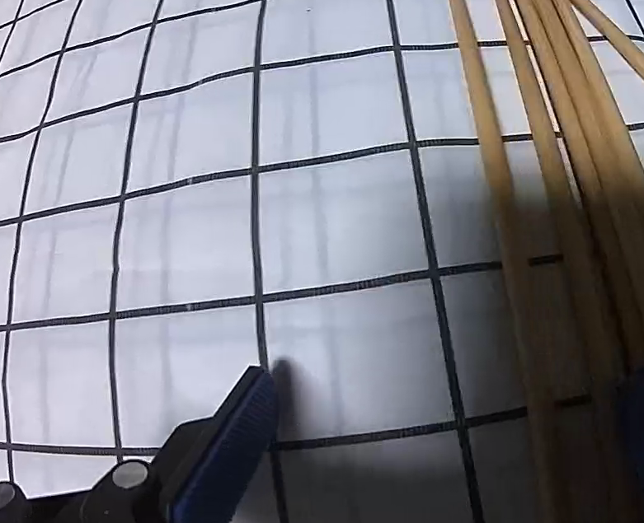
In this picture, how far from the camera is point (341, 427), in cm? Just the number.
11.9
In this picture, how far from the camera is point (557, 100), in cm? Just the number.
13.6
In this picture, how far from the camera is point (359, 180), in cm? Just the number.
14.0
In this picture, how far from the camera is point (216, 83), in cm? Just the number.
16.2
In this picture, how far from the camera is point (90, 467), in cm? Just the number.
12.7
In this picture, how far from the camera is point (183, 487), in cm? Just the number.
7.8
